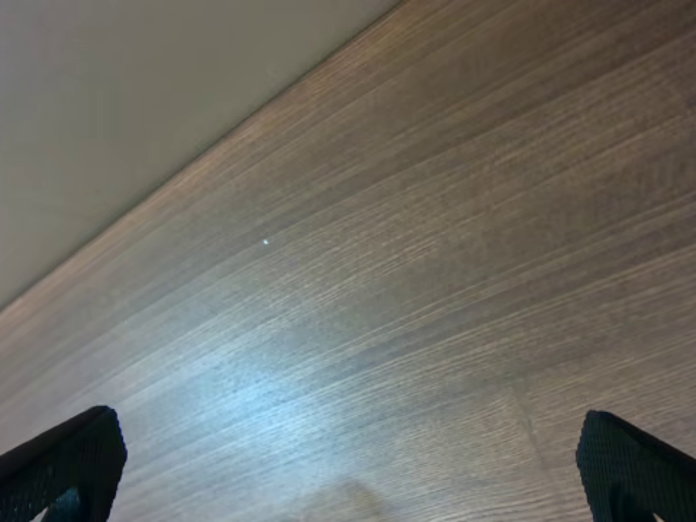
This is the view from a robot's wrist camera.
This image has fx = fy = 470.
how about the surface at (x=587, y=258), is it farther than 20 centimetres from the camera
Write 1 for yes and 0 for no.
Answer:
1
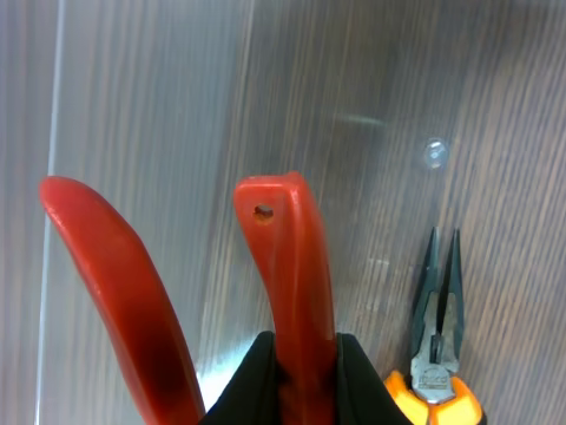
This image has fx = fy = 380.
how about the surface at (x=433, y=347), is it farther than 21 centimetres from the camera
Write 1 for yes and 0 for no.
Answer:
0
